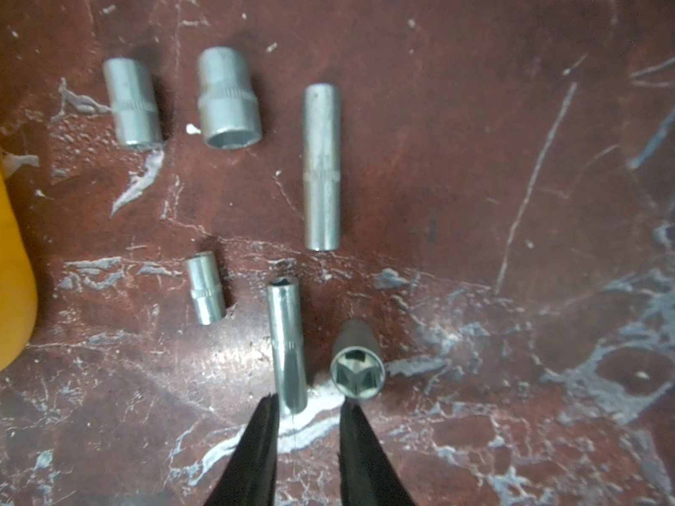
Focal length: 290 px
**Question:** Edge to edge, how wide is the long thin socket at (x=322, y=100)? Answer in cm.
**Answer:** 1.1 centimeters.

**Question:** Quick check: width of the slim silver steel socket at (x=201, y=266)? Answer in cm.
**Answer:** 1.1 centimeters.

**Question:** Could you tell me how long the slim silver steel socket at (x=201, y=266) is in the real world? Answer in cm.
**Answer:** 2.4 centimeters.

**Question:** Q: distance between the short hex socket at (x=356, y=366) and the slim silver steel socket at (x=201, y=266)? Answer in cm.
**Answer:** 6.3 centimeters.

